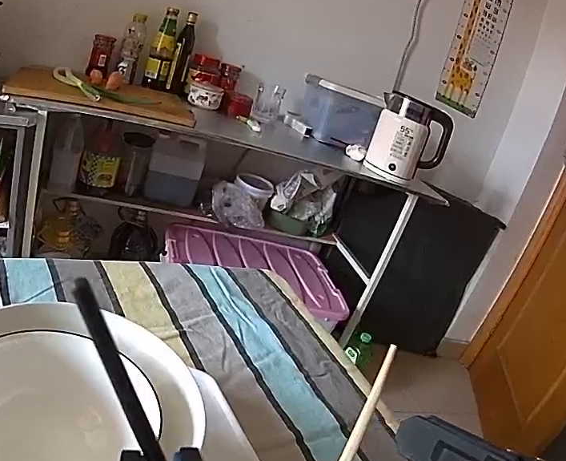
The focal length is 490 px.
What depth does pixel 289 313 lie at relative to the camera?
0.542 m

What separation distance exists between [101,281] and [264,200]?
45.23 inches

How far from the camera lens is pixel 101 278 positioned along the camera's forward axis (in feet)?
1.514

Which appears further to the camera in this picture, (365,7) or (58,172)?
(365,7)

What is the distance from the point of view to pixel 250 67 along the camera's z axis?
1529 mm

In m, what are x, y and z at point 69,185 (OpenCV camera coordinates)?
(-0.615, -0.149, 1.352)

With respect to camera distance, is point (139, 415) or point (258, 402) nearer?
point (139, 415)

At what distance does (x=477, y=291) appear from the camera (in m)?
2.042

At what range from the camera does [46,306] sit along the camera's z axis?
10.88 inches

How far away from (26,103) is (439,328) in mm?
1806

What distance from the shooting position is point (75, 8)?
127.1cm

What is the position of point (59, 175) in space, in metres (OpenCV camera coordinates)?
(-0.634, -0.177, 1.327)

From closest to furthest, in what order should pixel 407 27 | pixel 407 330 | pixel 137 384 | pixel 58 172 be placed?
pixel 137 384, pixel 58 172, pixel 407 27, pixel 407 330

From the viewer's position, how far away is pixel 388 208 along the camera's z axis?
1587 mm

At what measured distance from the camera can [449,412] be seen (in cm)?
178.7

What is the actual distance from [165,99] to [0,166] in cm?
44.8

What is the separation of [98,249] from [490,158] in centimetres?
164.0

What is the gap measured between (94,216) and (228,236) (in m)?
0.436

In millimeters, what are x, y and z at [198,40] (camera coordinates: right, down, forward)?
(-228, -596, 1441)

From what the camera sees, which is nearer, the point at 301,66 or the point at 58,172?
the point at 58,172

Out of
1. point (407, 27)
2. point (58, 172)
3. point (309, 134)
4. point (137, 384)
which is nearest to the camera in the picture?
point (137, 384)

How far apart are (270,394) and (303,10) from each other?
139.9 centimetres

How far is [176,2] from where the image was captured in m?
1.370
